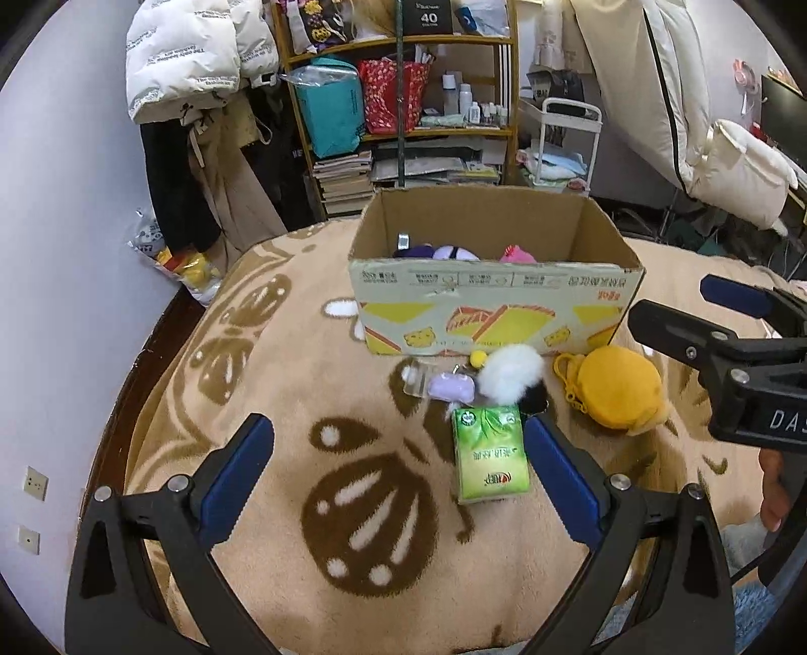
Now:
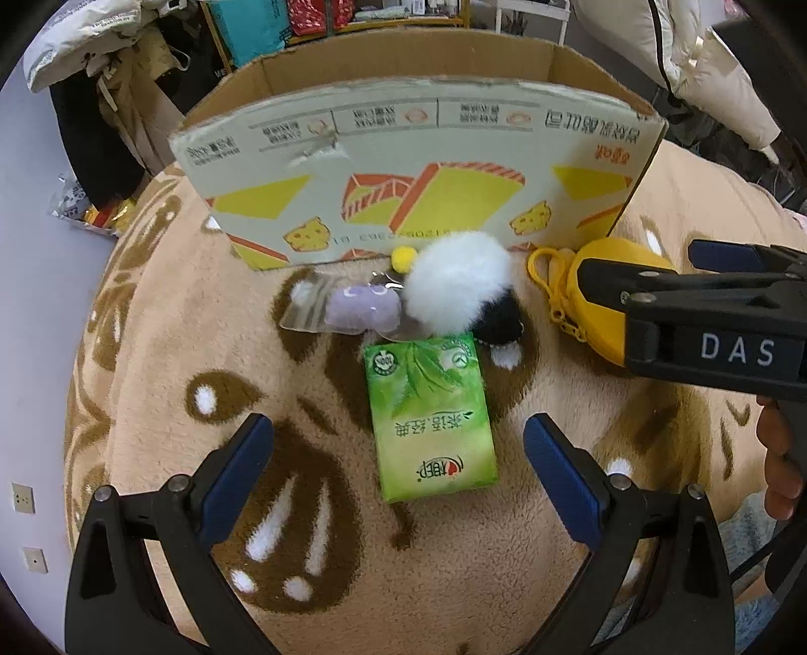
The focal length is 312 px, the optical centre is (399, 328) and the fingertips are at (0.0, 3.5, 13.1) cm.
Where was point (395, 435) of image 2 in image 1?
[473, 458]
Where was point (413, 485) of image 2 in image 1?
[481, 488]
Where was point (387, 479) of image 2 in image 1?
[465, 485]
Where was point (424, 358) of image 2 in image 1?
[491, 417]
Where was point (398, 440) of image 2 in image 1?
[474, 461]
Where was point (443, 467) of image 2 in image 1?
[499, 478]
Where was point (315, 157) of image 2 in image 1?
[441, 294]
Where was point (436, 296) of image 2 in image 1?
[499, 382]
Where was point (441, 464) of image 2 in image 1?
[498, 476]
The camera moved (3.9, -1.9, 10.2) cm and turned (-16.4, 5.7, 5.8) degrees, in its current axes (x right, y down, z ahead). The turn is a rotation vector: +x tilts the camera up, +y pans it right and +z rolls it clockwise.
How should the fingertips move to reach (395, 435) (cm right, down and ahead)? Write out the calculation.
Match in image 1: (473, 458)
Lens distortion: too large to triangulate
Depth: about 12.8 cm
Right of the camera: about -0.1 cm
Down from the camera: about 4.6 cm
Offset = (right, down, depth) - fingertips = (-0.1, 4.6, 12.8) - (0.0, 3.5, 13.1) = (-0.1, 1.1, -0.3) cm
Between the fingers? yes
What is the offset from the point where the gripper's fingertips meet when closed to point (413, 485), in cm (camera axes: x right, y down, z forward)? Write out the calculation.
Match in image 1: (481, 488)
Lens distortion: too large to triangulate
Depth: about 12.0 cm
Right of the camera: about 0.6 cm
Down from the camera: about 6.7 cm
Offset = (right, down, depth) - fingertips = (0.6, 6.7, 12.0) - (0.0, 3.5, 13.1) = (0.6, 3.2, -1.1) cm
Between the fingers? no
